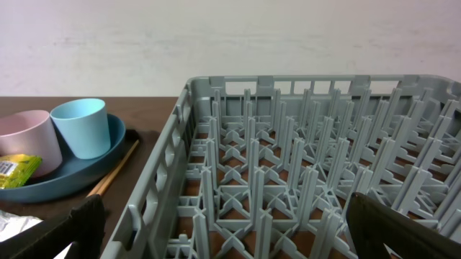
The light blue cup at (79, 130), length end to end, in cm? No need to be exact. 10 cm
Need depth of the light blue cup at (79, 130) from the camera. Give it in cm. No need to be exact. 34 cm
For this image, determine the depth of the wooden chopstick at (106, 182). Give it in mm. 334 mm
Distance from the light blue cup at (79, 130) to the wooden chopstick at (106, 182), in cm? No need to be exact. 9 cm
